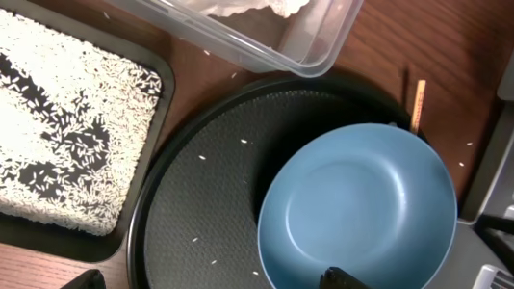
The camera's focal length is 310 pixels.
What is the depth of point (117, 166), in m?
0.29
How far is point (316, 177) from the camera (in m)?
0.33
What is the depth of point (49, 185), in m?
0.28
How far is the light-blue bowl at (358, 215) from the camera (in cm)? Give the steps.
True span ≈ 20.6 cm
Edge pixels: (258, 234), (456, 202)
Span in the image = √((456 - 258)² + (234 - 202)²) = 201 px
Distance from the camera = focal length · true span / span in the image = 310 · 20.6 / 201 = 31.8 cm
